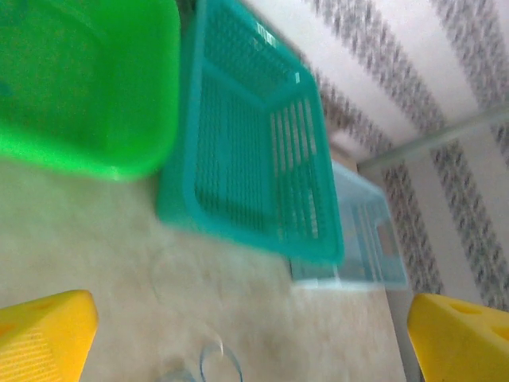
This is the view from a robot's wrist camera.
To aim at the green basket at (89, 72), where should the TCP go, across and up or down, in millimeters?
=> 178 millimetres left and 43 millimetres up
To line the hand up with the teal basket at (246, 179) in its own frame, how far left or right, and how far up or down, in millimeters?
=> 7 millimetres left and 121 millimetres down
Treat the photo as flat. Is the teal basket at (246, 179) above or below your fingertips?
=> above
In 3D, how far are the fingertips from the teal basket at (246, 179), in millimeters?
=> 394 millimetres
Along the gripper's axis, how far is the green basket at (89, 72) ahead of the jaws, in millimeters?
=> 293 millimetres
